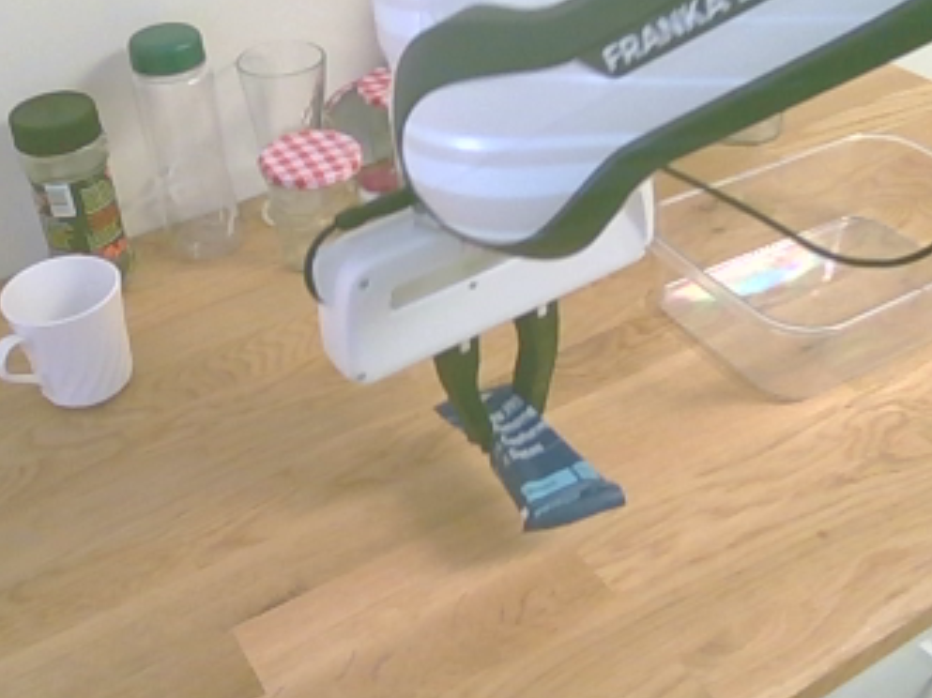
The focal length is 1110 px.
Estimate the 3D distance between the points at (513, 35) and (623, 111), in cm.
4.8
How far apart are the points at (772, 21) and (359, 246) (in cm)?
27.0
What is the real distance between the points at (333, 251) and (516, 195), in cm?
17.5
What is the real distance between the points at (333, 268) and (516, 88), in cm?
19.9
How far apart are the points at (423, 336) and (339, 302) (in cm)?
5.5
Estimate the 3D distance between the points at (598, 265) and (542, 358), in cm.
6.6
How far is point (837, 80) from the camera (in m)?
0.329
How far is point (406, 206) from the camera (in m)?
0.562
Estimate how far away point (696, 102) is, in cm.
35.2
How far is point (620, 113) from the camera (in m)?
0.366
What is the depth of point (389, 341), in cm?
58.0
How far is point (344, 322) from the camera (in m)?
0.561
